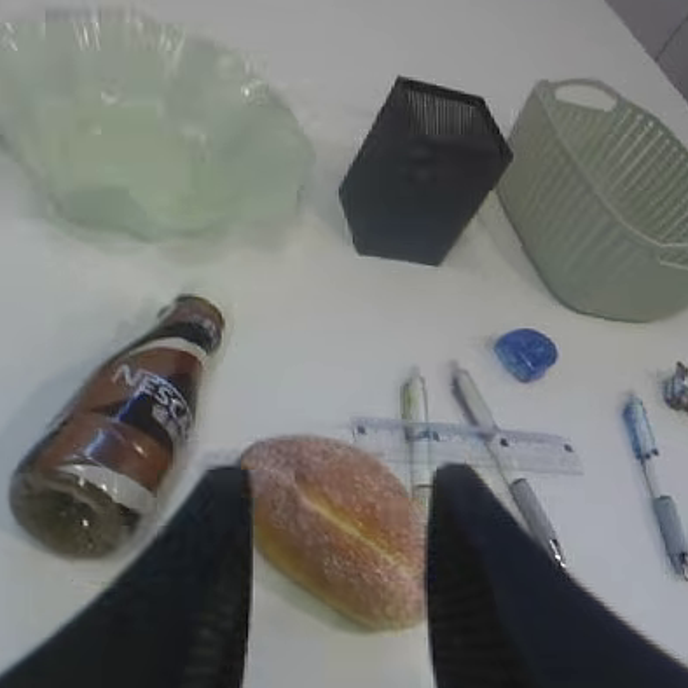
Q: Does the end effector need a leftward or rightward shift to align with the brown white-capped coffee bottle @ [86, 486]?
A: left
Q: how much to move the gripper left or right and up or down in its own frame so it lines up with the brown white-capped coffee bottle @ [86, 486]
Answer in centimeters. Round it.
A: 10 cm to the left, 13 cm down
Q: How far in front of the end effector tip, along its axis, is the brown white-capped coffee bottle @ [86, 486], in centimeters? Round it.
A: 20 cm
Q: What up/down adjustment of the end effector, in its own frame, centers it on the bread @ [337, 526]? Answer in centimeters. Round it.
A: 16 cm down
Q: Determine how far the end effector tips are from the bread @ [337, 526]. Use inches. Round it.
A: 11 in
